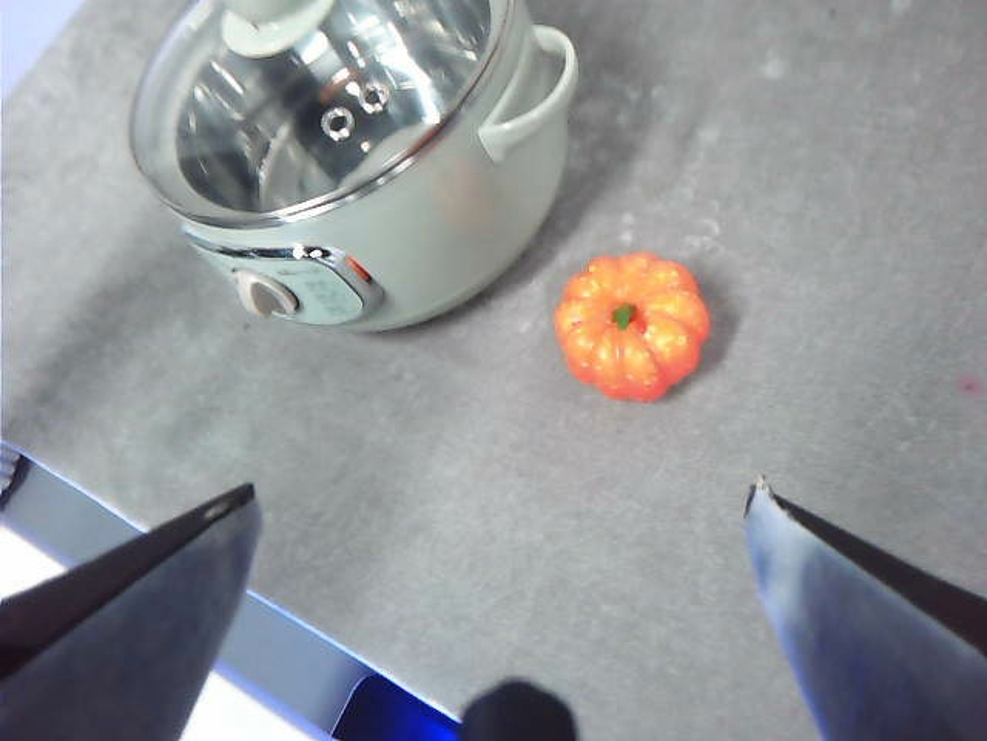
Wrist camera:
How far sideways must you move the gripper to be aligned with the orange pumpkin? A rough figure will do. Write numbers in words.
right: seven centimetres
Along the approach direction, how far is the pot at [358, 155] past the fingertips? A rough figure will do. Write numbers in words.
forty-two centimetres
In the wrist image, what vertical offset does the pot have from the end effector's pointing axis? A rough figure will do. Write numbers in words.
up: three centimetres
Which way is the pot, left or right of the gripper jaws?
left
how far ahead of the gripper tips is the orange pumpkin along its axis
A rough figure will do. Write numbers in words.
twenty-three centimetres
